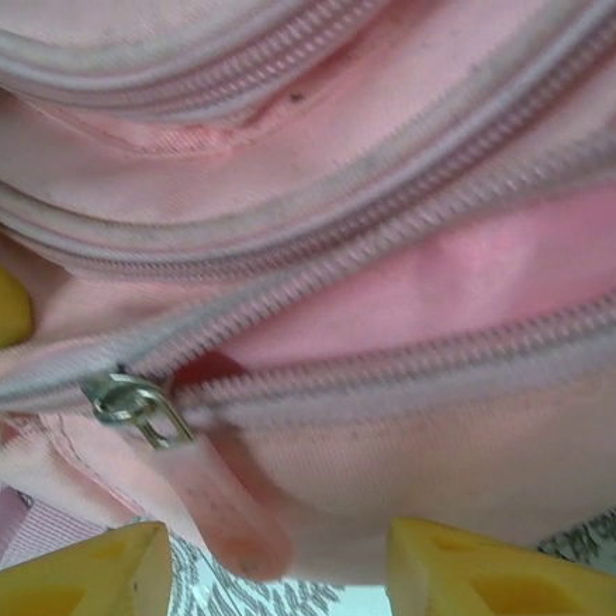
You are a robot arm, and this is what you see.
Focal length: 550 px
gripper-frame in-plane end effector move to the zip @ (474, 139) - Right by 2.8 centimetres; up by 6.4 centimetres.
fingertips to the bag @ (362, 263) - 4.9 centimetres.
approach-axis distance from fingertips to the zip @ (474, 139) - 1.3 centimetres.
